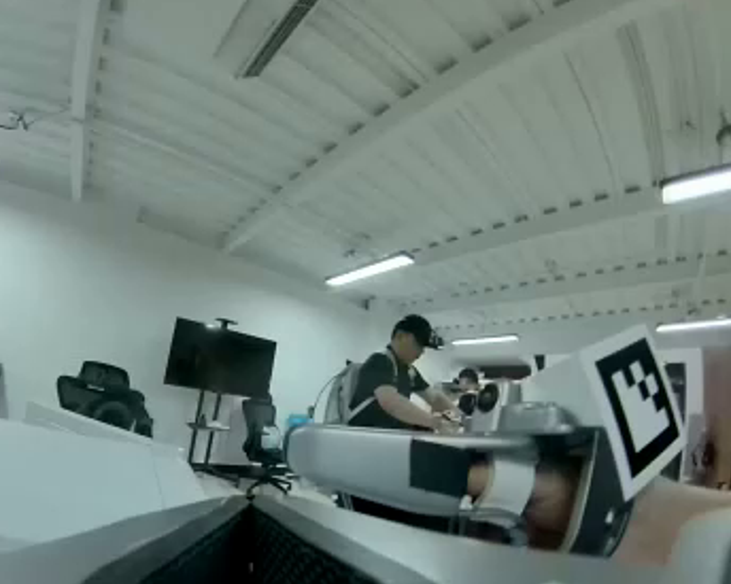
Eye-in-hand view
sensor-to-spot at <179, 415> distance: 9.2 ft.
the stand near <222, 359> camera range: 9.7 ft.
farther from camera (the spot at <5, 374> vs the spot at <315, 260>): The spot at <315, 260>.
